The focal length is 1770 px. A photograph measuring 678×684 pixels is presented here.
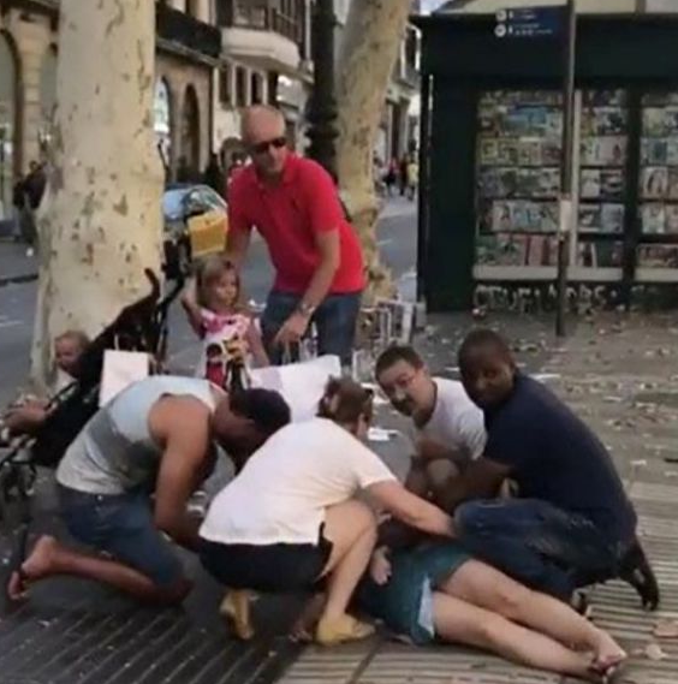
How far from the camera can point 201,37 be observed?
2072 inches

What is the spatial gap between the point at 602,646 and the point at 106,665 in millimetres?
1650

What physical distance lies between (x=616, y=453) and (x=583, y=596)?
3.36 metres

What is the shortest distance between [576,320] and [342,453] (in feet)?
37.6

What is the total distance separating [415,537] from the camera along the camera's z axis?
6.09m

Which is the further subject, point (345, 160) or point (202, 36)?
point (202, 36)

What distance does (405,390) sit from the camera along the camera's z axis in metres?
6.22

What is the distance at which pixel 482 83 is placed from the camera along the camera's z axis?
17.3m

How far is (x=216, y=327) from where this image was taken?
25.4 feet

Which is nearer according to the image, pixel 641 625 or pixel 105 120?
pixel 641 625

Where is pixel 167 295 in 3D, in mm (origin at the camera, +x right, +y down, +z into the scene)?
(-855, -234, 8835)

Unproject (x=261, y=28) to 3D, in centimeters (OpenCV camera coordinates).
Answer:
(-252, -1019, 5753)

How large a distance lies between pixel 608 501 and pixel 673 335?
10099mm

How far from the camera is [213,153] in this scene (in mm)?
54990

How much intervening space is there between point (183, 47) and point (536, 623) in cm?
4567

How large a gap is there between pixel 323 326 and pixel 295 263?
13.1 inches

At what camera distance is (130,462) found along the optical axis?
6577 mm

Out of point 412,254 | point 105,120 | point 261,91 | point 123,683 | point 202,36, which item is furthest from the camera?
point 261,91

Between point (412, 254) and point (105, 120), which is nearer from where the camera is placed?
point (105, 120)

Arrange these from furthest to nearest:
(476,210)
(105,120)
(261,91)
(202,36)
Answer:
(261,91)
(202,36)
(476,210)
(105,120)

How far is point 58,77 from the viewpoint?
9859 millimetres

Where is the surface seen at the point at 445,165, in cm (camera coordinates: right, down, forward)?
(105, -174, 1739)

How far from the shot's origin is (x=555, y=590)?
601 centimetres
